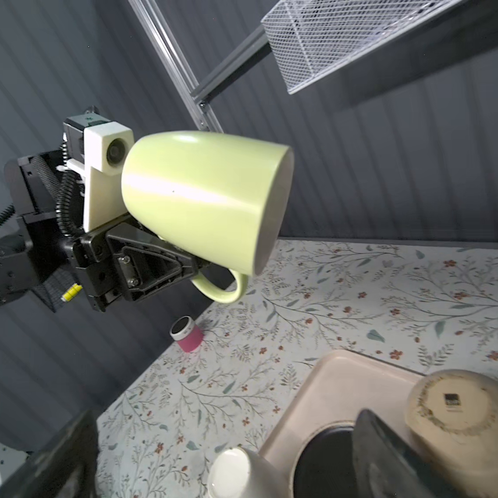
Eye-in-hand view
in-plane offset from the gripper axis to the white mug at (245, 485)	Right 1.6 cm, down 22.6 cm
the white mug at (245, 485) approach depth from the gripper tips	10.3 cm
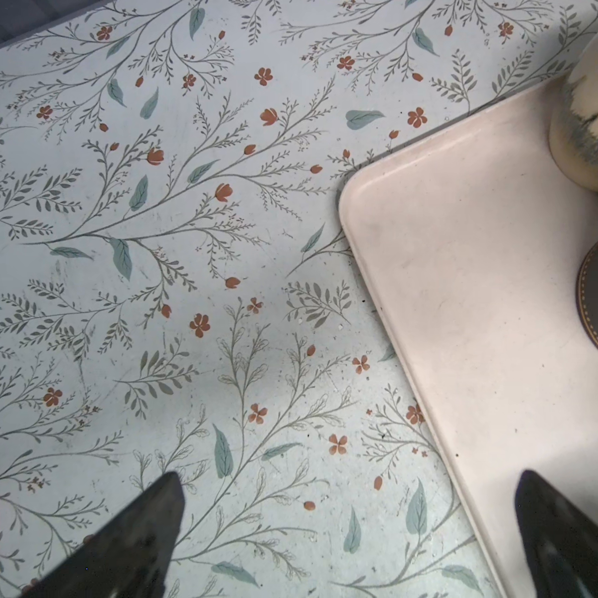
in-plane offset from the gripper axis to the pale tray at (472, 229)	Right 9.5 cm, up 1.7 cm
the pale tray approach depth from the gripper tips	18.7 cm
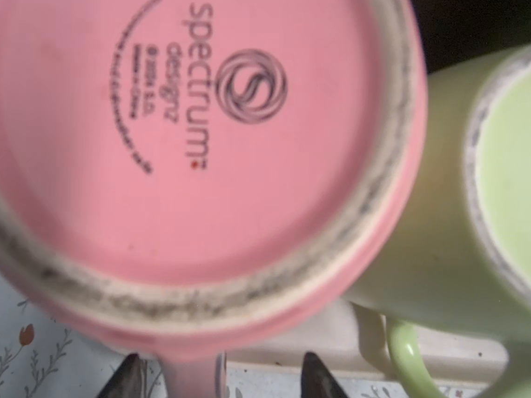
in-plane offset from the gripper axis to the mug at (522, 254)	Right 6.0 cm, up 5.0 cm
